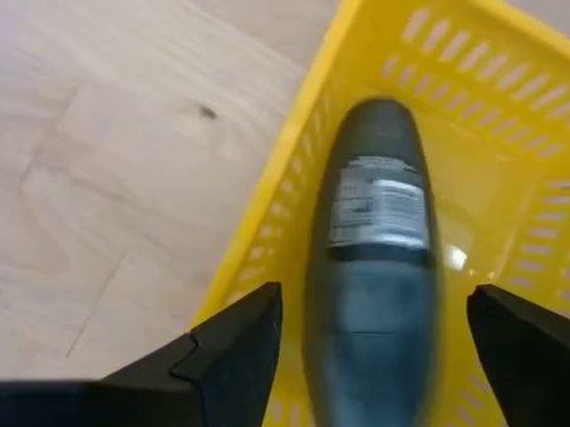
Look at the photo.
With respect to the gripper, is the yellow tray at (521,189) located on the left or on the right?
Hmm, right.
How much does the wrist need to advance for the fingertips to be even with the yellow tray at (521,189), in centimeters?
Approximately 6.9 cm.
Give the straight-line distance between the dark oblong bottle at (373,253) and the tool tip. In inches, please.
Around 0.7 in to the dark oblong bottle at (373,253).
